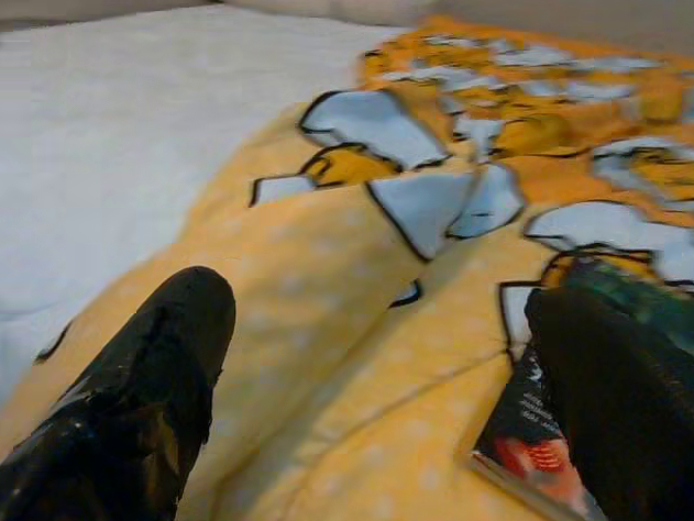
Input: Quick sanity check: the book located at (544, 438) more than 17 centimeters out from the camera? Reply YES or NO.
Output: YES
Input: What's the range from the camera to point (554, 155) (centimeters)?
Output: 50 centimeters
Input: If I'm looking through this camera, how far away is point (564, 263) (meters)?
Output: 0.34 meters
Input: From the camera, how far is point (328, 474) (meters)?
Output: 0.23 meters
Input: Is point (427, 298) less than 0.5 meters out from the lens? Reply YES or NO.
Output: YES
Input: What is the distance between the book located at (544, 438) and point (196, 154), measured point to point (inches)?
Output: 17 inches
